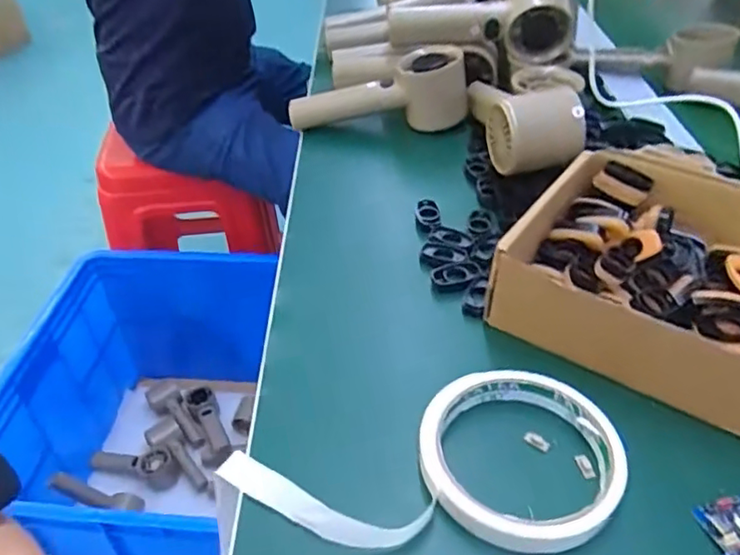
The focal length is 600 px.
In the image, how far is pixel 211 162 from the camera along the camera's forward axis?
0.963 meters

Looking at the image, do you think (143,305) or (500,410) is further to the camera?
(143,305)

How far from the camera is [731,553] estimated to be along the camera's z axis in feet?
0.832

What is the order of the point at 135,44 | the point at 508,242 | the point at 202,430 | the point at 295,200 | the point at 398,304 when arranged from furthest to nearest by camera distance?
the point at 202,430 → the point at 135,44 → the point at 295,200 → the point at 398,304 → the point at 508,242

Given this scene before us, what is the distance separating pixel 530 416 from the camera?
0.312 m

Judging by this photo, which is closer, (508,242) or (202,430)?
(508,242)

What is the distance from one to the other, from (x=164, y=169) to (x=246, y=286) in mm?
236

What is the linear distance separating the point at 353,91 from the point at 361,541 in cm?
40.3

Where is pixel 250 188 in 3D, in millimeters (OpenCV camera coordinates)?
(-206, -151, 1027)

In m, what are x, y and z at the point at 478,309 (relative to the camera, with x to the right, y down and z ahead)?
(0.065, 0.020, 0.369)

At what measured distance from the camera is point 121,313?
1073 millimetres

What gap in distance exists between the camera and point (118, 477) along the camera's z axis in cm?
97.2

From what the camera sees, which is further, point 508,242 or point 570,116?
point 570,116

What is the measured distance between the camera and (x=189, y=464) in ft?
3.263

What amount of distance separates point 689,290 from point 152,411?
0.938 meters

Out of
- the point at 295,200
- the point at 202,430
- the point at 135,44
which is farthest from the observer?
the point at 202,430

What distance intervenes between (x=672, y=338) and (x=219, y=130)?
0.748m

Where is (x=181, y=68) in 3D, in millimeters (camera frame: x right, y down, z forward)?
(-284, -311, 904)

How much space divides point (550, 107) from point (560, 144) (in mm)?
27

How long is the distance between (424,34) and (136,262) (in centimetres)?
64.3

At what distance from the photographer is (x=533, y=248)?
0.365 metres

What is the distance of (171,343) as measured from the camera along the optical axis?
1130 mm

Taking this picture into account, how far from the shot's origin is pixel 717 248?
0.389 meters
